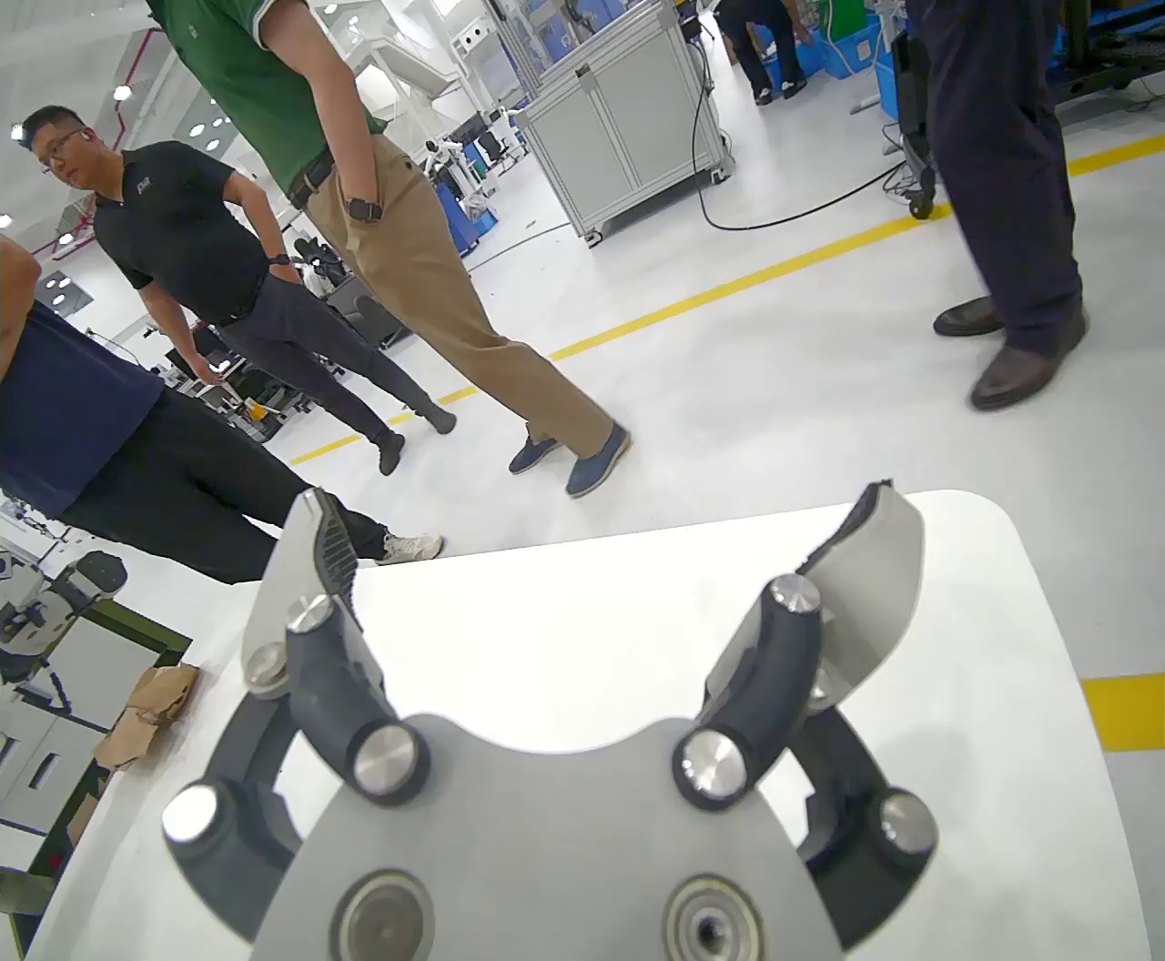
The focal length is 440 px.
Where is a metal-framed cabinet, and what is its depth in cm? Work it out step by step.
Position in the image: (618, 117)
Edge pixels: (538, 162), (707, 77)
Size in pixels = √((707 - 538)² + (162 - 77)²) = 189 px
Real size ≈ 94.9 cm
Distance from the camera = focal length × real size / size in pixels = 440 × 94.9 / 189 = 220.9 cm
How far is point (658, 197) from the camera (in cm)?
268.4
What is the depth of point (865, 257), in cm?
134.8
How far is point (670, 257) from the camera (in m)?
2.057
